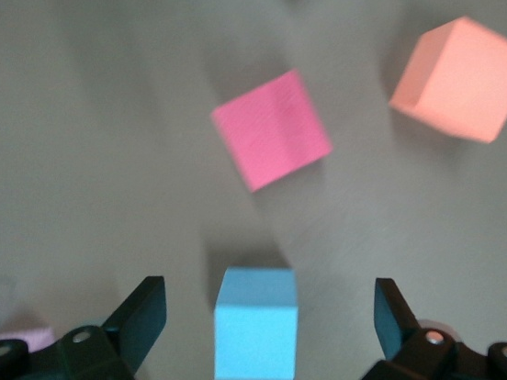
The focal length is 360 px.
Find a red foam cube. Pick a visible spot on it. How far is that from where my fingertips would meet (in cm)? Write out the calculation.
Where the fingertips would meet: pixel (269, 298), depth ≈ 16.4 cm
Red foam cube: pixel (271, 128), depth ≈ 23.2 cm
Forward = object depth - fingertip depth = 23.2 - 16.4 = 6.8 cm
Right of the fingertips ≈ -0.3 cm
Down from the fingertips ≈ -8.5 cm
Total distance = √(forward² + right² + down²) = √(6.8² + (-0.3)² + (-8.5)²) = 10.9 cm
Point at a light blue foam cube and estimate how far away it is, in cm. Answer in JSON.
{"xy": [256, 322], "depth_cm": 25.4}
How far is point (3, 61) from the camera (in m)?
0.274
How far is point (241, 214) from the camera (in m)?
0.303
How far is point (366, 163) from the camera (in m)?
0.300
